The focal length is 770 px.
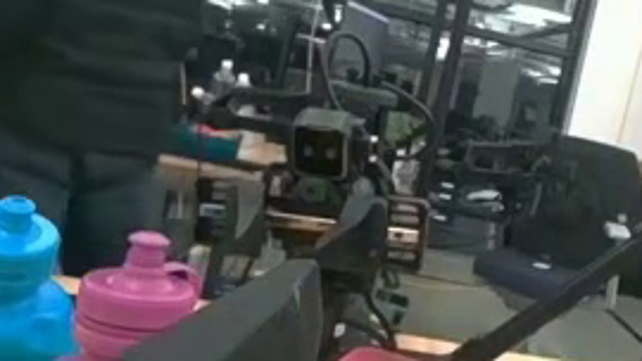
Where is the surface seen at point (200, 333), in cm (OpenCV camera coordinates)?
(-1.2, 1.6, 8.5)

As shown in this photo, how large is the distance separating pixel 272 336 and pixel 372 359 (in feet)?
1.946

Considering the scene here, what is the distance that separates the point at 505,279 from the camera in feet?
9.842

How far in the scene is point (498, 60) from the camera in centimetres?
473.6

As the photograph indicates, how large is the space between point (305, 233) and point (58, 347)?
8.17 inches

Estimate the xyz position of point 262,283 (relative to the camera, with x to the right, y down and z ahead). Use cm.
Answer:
(-0.7, 1.3, 9.9)

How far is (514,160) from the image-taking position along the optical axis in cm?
294.2

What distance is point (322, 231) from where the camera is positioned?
0.625m

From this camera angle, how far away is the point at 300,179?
633 mm

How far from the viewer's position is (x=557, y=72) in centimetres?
469.2

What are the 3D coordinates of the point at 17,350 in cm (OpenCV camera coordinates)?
(-15.9, 9.2, 46.2)

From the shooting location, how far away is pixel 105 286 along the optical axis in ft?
1.134

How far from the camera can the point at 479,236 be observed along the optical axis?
3.146m

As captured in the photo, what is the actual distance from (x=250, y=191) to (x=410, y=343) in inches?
15.83

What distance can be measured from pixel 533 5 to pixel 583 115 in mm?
767

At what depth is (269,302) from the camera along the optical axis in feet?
0.302
